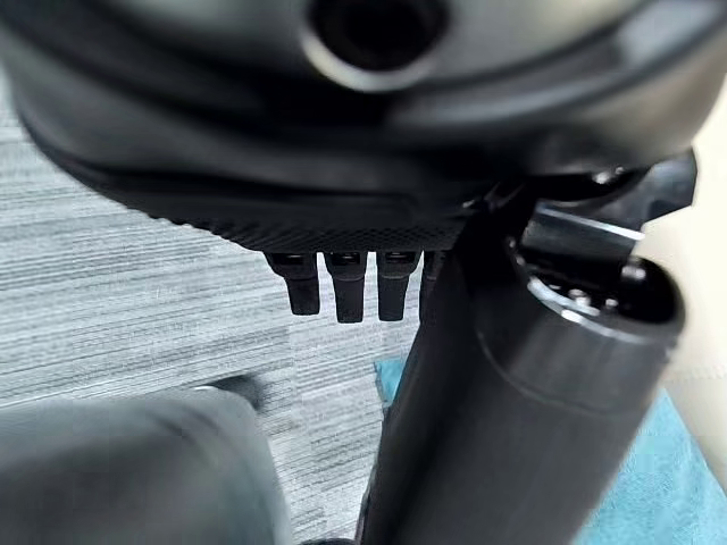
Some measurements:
(1) Please report the distance between the lens and the surface at column 191, row 243. Answer in a sentence.
Solution: It's roughly 57.6 centimeters from the lens.
(2) Please report the distance between the lens and the surface at column 44, row 92. Answer in a sentence.
Solution: It's roughly 4.6 centimeters from the lens.
(3) Please report the distance between the lens and the surface at column 393, row 432. Answer in a sentence.
Solution: It's roughly 7.8 centimeters from the lens.
